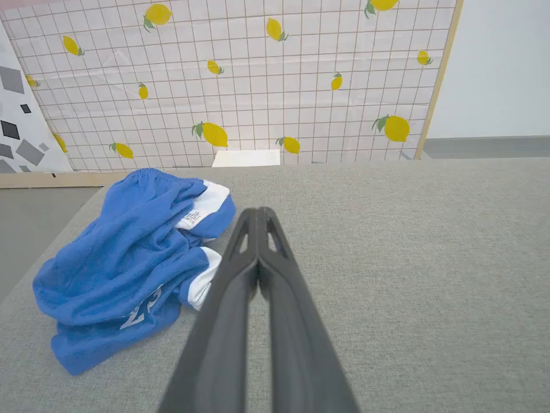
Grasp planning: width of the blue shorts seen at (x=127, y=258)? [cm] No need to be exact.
13 centimetres.

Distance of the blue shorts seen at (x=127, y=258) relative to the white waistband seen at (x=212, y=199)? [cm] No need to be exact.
11 centimetres.

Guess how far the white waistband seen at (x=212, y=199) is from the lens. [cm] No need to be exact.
31 centimetres.

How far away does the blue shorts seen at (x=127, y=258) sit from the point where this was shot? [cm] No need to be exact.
24 centimetres.

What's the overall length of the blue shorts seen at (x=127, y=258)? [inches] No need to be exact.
8 inches.

